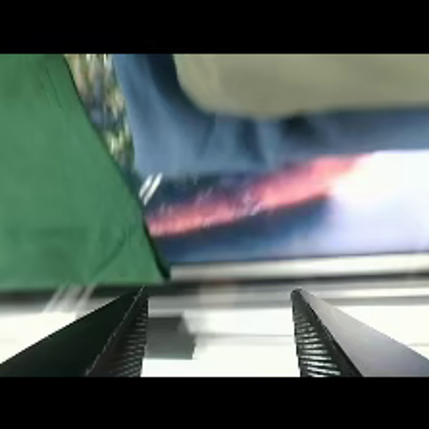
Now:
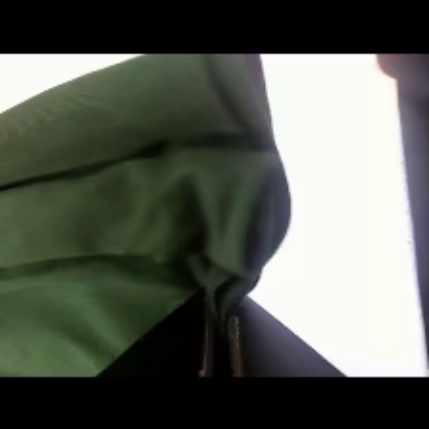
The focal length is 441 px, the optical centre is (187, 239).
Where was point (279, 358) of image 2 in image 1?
on the gripper
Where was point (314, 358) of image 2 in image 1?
on the gripper
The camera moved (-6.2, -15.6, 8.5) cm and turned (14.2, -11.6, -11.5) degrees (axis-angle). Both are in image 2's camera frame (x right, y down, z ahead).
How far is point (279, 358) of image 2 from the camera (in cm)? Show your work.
Match in image 1: it moves with the camera, so can't triangulate
Depth by eye ≈ 11.1 cm
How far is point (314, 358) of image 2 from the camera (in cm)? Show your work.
Match in image 1: it moves with the camera, so can't triangulate
Depth by eye ≈ 11.2 cm
